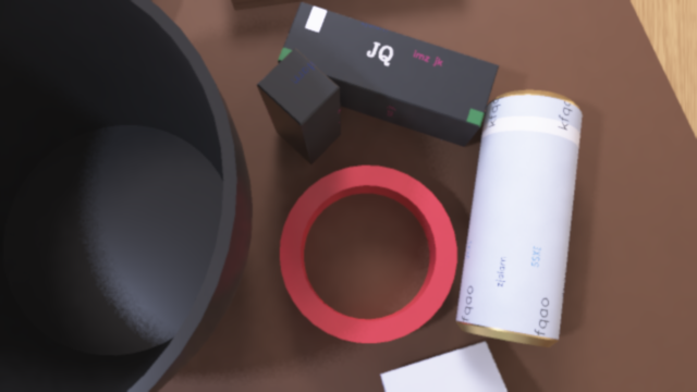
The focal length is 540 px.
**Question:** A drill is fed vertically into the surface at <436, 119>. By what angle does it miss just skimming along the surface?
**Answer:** About 1°.

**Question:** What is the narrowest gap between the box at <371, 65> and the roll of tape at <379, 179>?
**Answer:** About 1.3 inches.

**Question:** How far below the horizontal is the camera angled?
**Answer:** About 79°.

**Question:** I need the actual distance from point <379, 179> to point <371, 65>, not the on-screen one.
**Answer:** About 2.5 inches.

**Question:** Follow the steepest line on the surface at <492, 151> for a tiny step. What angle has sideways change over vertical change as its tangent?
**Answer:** About 29°.

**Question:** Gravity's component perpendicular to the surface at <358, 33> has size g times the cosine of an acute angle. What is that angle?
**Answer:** About 0°.

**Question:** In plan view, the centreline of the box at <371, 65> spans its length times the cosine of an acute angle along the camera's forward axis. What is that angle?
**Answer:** About 72°.

